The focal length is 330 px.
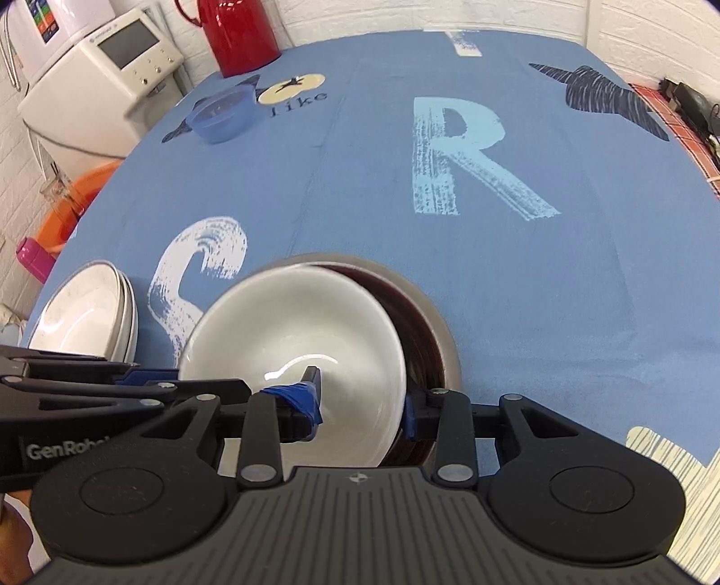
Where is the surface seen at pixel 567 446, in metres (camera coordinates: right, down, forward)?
(0.045, 0.033, 0.058)

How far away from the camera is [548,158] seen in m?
0.261

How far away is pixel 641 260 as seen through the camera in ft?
0.622

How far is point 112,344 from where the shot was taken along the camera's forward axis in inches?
7.37

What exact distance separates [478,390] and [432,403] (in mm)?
87

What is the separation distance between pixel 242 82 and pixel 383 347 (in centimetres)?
62.9

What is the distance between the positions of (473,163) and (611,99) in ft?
0.989

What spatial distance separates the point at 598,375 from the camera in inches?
6.34

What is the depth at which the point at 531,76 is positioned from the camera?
36.1cm

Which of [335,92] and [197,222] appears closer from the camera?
[197,222]

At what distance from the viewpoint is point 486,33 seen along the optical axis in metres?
0.495

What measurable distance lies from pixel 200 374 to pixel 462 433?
0.389ft

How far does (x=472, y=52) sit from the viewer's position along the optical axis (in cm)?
43.1

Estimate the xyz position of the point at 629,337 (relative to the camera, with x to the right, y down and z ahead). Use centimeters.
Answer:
(17.7, 2.8, 16.6)

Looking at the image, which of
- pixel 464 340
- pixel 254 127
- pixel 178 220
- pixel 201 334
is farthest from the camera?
pixel 254 127

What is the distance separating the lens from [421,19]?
526mm

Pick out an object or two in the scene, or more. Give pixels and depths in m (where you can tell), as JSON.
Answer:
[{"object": "orange bucket", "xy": [76, 198]}, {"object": "red thermos", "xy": [243, 32], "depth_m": 0.497}, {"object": "blue printed cloth", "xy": [517, 279], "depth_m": 0.205}, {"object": "white appliance", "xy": [104, 76]}, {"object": "white bowl", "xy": [293, 333], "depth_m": 0.159}, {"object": "blue plastic bowl", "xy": [223, 114]}]

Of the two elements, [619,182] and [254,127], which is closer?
[619,182]
